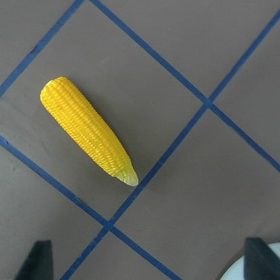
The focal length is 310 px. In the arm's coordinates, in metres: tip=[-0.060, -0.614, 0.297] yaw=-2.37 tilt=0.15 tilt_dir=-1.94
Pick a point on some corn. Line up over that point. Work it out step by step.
Corn: pixel (86, 129)
Going straight down, the gripper lands at: (103, 168)
Error right in the picture ≈ -0.023 m
Error up in the picture ≈ 0.053 m
Picture right, in the arm's axes = (cos(yaw), sin(yaw)) = (cos(-2.37), sin(-2.37)) = (-0.717, -0.697)
Picture up, in the arm's axes = (-sin(yaw), cos(yaw)) = (0.697, -0.717)
Move = error right × picture right + error up × picture up = -0.023 × (-0.717, -0.697) + 0.053 × (0.697, -0.717) = (0.053, -0.022) m
New position = tip + move = (-0.060, -0.614) + (0.053, -0.022) = (-0.007, -0.636) m
Length of the move = √(0.053² + (-0.022)²) = 0.057 m
Already lined up (within 0.02 m)? 0.057 ≥ 0.02, so no
